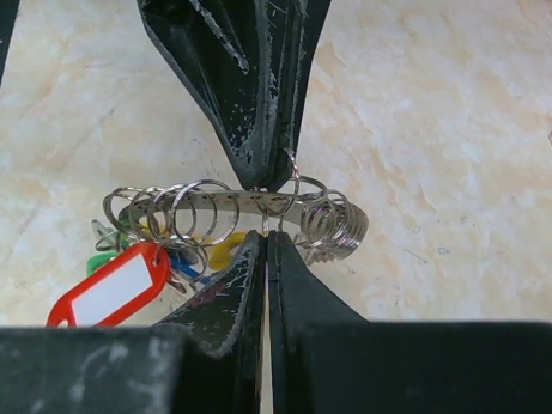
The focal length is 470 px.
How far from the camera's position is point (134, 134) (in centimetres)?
31.5

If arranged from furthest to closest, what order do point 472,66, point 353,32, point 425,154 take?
point 472,66
point 353,32
point 425,154

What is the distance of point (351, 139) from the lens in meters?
0.37

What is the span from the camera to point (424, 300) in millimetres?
327

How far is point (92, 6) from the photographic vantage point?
0.35 meters

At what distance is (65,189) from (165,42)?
15.9 cm

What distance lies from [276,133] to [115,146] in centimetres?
19.5

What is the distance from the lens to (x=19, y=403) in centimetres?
3.1

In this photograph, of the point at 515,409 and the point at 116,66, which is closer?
the point at 515,409

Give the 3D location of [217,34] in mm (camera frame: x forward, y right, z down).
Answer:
(149, -19, -56)

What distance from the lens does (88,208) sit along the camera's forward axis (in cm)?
28.6

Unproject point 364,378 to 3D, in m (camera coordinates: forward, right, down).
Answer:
(0.033, 0.006, 0.012)

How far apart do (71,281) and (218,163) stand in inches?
4.72

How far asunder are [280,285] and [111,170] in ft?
0.76

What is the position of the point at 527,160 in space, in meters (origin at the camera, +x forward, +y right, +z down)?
(0.421, 0.230, -0.042)

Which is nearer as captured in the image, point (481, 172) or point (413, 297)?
point (413, 297)

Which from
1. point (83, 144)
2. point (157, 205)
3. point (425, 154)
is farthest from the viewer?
point (425, 154)

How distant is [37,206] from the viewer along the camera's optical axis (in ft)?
0.91

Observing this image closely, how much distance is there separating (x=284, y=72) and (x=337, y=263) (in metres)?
0.20

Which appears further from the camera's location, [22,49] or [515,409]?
[22,49]

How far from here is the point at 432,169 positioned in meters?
0.38

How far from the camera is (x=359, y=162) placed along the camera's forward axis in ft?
1.19
